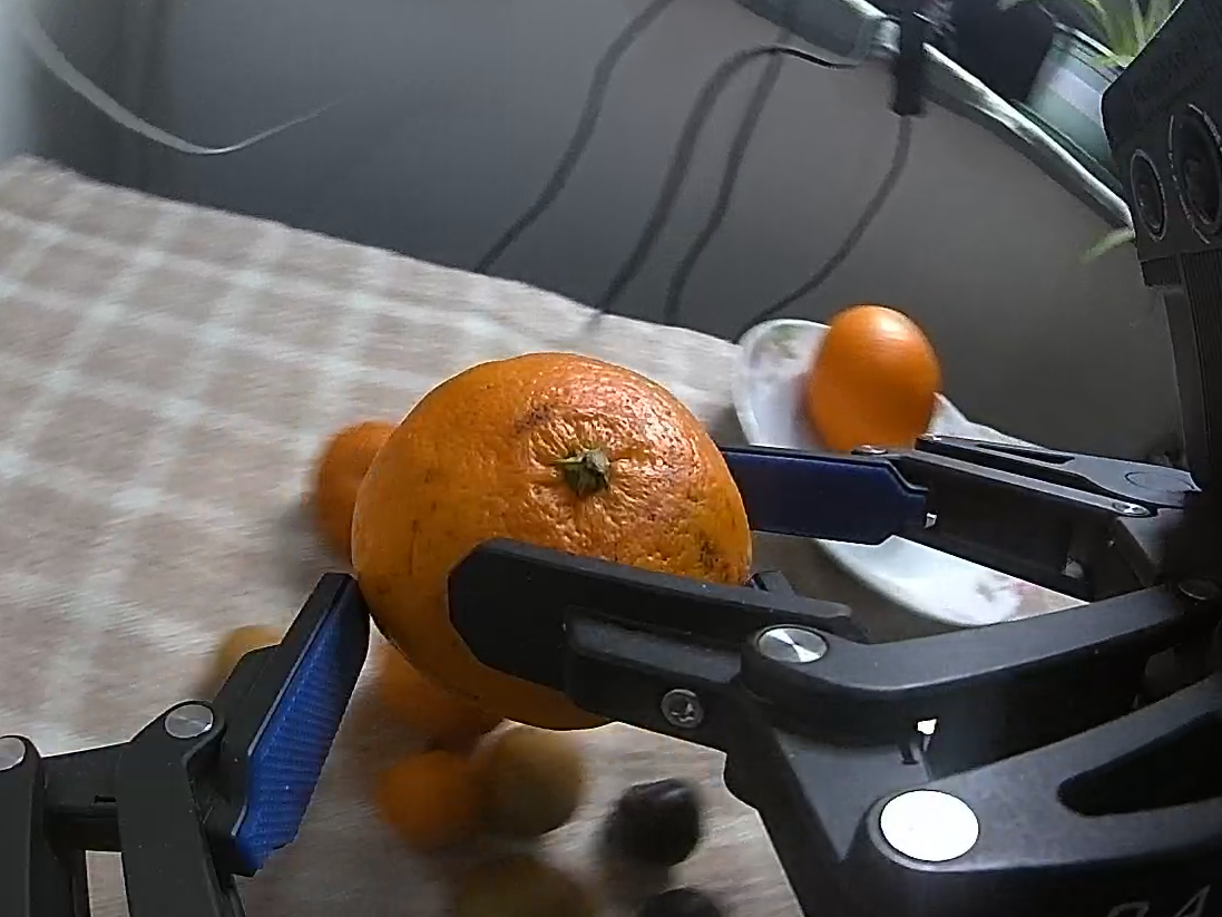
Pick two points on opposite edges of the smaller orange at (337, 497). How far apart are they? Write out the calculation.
True size ≈ 3.5 cm
Opposite edges: (323, 539), (363, 423)
Size in the image = sqrt((363 - 323)^2 + (539 - 423)^2) = 123 px
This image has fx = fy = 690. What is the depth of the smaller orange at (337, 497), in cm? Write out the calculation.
Depth = focal length * true size / size in the image = 690 * 3.5 / 123 = 19.6 cm
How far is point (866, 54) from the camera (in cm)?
35.5
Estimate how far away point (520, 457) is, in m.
0.102
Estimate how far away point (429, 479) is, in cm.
10.2
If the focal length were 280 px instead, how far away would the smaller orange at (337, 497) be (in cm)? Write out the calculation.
Depth = focal length * true size / size in the image = 280 * 3.5 / 123 = 8.0 cm
